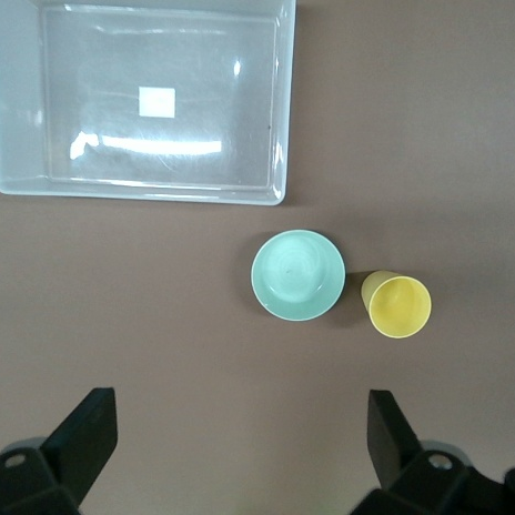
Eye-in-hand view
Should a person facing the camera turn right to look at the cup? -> no
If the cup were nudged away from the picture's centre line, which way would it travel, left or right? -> right
